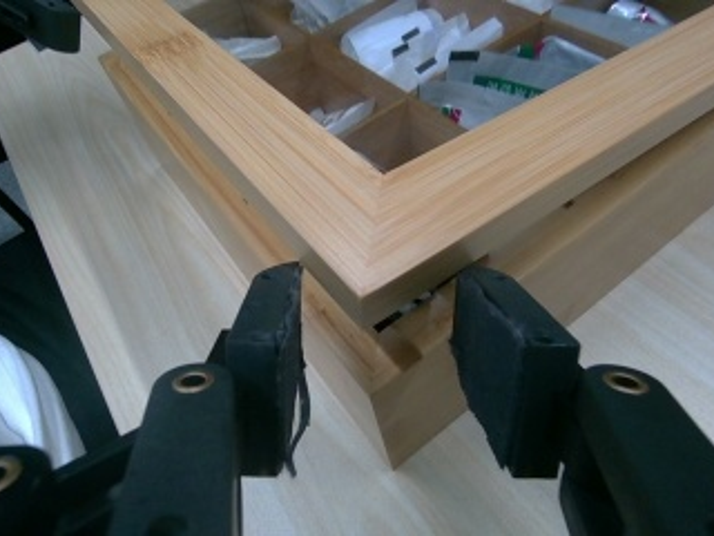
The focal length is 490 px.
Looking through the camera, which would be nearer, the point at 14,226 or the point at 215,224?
the point at 215,224

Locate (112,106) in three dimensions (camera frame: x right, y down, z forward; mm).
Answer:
(-180, -119, 348)

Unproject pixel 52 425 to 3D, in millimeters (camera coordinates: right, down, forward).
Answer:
(-149, 77, 229)

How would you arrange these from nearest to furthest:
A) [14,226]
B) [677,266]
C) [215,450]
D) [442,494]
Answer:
[215,450] < [442,494] < [677,266] < [14,226]

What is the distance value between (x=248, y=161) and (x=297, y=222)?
0.03m

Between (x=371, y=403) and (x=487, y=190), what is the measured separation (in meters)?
0.05

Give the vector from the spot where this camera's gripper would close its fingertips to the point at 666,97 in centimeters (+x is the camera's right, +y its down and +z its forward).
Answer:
(6.7, -4.6, 0.1)

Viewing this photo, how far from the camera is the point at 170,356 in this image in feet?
0.71

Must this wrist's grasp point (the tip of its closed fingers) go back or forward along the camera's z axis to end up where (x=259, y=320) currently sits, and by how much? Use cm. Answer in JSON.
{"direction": "back", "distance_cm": 3.7}

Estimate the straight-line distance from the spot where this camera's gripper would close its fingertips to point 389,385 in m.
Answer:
0.02

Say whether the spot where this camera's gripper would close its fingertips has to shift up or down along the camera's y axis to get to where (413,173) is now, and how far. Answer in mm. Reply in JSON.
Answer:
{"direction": "up", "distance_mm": 26}

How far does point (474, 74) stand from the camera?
0.18 meters

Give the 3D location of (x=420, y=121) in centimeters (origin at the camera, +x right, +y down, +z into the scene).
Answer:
(2.3, -5.4, 17.8)

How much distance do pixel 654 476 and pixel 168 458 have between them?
53mm

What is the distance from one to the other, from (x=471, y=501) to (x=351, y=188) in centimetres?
12.6

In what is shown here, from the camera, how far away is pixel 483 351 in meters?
0.09

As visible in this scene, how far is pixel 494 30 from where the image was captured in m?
0.20

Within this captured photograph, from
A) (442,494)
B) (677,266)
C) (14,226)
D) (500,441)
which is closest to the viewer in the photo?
(500,441)

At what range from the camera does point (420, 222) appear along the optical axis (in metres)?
0.09

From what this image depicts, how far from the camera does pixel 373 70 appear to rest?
0.699 ft

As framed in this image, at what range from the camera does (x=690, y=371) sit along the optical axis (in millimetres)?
184

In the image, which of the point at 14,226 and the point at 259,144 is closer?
the point at 259,144

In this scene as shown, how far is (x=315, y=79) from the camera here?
225 millimetres

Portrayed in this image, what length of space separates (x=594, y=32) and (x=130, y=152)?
0.884 feet

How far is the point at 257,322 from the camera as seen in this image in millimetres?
75

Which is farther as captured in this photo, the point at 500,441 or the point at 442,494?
the point at 442,494

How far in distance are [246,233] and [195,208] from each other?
0.402ft
